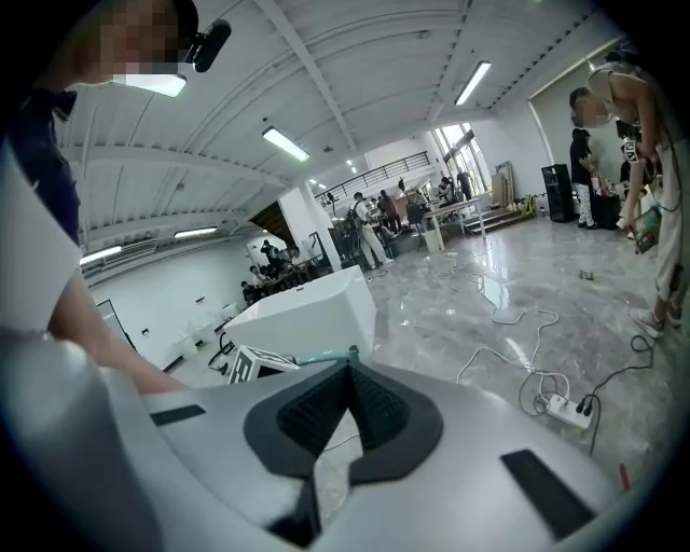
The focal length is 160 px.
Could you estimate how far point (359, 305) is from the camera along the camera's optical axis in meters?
1.31

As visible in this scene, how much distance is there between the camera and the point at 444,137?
470.1 centimetres

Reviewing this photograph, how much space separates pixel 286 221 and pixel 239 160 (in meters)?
2.08

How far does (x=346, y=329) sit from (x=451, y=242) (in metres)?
3.31

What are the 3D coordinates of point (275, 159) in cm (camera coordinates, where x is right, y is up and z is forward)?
(-143.4, 233.8, 263.3)

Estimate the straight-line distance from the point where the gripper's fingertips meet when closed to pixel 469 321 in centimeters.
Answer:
139.2

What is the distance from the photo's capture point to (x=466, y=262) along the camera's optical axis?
2.04 m

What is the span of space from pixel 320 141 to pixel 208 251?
445.3 cm

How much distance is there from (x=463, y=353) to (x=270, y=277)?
15.728 feet

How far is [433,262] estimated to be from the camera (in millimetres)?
2529

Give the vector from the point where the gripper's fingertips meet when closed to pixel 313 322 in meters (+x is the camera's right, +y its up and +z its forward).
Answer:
(-0.243, -0.269, 1.017)

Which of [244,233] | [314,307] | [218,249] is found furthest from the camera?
[244,233]

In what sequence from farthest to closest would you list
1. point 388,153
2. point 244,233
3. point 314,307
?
point 388,153 → point 244,233 → point 314,307

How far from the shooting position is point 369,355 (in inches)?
48.51

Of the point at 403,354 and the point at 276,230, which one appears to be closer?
the point at 403,354

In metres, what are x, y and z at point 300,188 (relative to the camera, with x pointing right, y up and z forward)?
(-1.224, 2.282, 3.754)

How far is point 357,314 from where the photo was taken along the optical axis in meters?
1.20

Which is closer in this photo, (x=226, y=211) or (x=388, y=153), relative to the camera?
(x=226, y=211)

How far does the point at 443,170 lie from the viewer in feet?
18.35

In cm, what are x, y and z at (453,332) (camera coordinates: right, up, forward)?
(78.9, -41.3, 107.0)

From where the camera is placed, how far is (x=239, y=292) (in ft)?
16.01

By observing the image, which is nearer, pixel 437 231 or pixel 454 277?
pixel 454 277

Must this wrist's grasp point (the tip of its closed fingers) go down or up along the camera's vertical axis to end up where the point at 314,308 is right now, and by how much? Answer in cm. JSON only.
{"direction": "down", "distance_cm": 15.9}

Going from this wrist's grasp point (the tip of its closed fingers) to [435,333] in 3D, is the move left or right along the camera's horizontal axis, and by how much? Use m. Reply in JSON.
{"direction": "right", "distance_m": 0.681}

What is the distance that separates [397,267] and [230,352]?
3.30 m

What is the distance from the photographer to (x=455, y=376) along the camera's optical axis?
751 mm

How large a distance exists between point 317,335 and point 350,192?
21.247 feet
